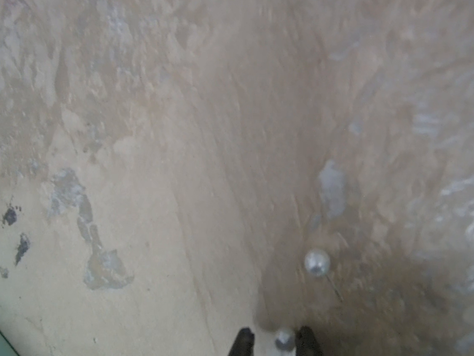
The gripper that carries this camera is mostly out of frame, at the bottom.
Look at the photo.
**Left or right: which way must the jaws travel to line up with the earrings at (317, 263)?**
Right

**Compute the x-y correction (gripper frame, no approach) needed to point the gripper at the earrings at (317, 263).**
Right by 13 millimeters and up by 28 millimeters

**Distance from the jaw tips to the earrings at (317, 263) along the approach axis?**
8 millimeters

